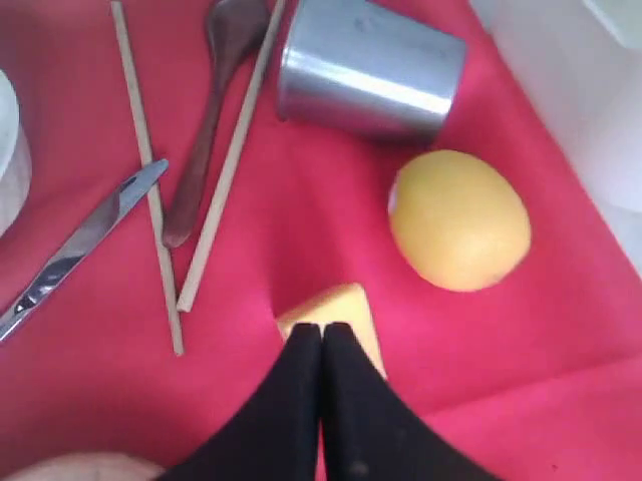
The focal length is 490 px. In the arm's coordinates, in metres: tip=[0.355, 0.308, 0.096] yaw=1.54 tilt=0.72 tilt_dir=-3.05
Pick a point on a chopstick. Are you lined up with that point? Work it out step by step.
Chopstick: pixel (168, 291)
Going straight down, the gripper lands at: (344, 382)
Gap right in the image: about -0.087 m
Gap up in the image: about 0.043 m
Image right, in the arm's axes = (cos(yaw), sin(yaw)) = (cos(1.54), sin(1.54)) = (0.031, 1.000)
Image up, in the arm's axes = (-sin(yaw), cos(yaw)) = (-1.000, 0.031)
Move = gap right * image right + gap up * image up = -0.087 * (0.031, 1.000) + 0.043 * (-1.000, 0.031) = (-0.046, -0.086) m
Target = tip + move = (0.355, 0.308) + (-0.046, -0.086) = (0.309, 0.222) m
Distance to move = sqrt((-0.046)^2 + (-0.086)^2) = 0.098 m
Lined up (within 0.02 m)? 0.098 >= 0.02, so no
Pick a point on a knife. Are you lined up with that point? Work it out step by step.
Knife: pixel (116, 205)
Going straight down, the gripper lands at: (344, 382)
Gap right in the image: about -0.122 m
Gap up in the image: about 0.090 m
Image right, in the arm's axes = (cos(yaw), sin(yaw)) = (cos(1.54), sin(1.54)) = (0.031, 1.000)
Image up, in the arm's axes = (-sin(yaw), cos(yaw)) = (-1.000, 0.031)
Move = gap right * image right + gap up * image up = -0.122 * (0.031, 1.000) + 0.090 * (-1.000, 0.031) = (-0.094, -0.119) m
Target = tip + move = (0.355, 0.308) + (-0.094, -0.119) = (0.261, 0.189) m
Distance to move = sqrt((-0.094)^2 + (-0.119)^2) = 0.152 m
Lined up (within 0.02 m)? 0.152 >= 0.02, so no
